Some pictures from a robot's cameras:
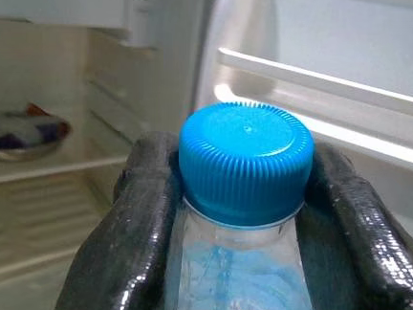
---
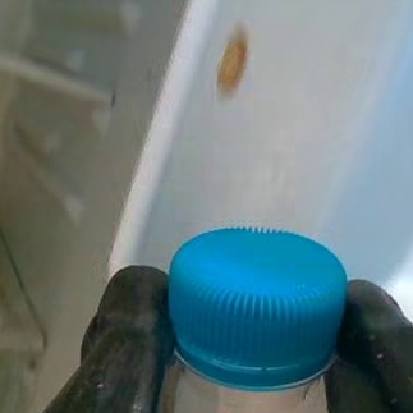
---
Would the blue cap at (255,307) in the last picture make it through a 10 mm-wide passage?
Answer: Nope
